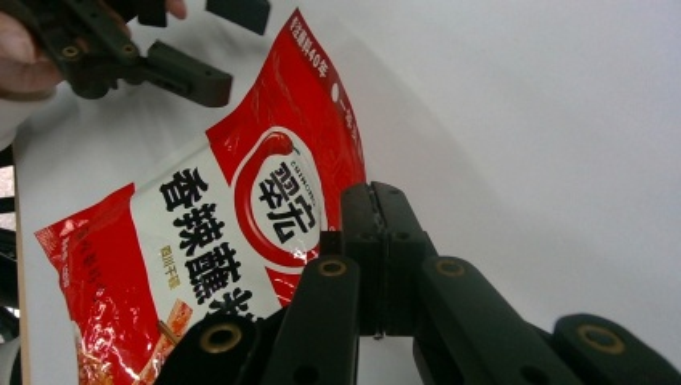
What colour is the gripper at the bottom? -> The gripper is black.
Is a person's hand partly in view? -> Yes, at the top left.
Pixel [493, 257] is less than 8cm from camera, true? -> no
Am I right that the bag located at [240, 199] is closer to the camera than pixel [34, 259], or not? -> yes
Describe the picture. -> A red and white food packet with Chinese writing is on a white surface, with a black gripper in front and a hand beside another black gripper at the top left.
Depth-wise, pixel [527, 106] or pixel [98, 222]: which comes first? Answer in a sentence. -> Pixel [527, 106] is closer to the camera.
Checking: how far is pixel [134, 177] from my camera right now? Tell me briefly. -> 23.7cm from the camera.
